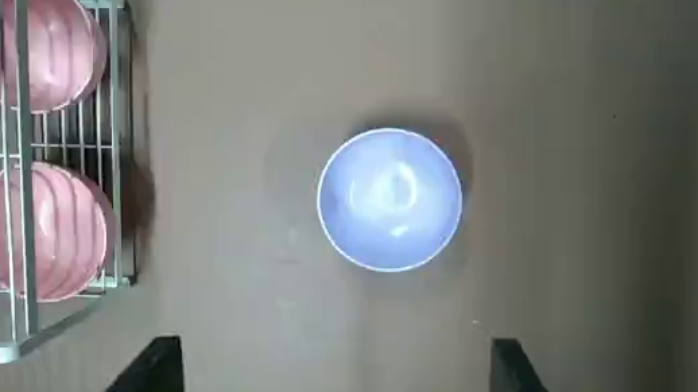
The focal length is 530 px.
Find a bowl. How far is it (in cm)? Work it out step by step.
Position in the image: (387, 186)
Edges: (317, 200), (461, 200)
Size in the image = 461 - 317 = 144 px
True size: about 13.8 cm
Distance from the camera = focal length * true size / size in the image = 530 * 13.8 / 144 = 50.8 cm
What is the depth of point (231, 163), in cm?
55.1
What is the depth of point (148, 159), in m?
0.555
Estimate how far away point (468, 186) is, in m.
0.538
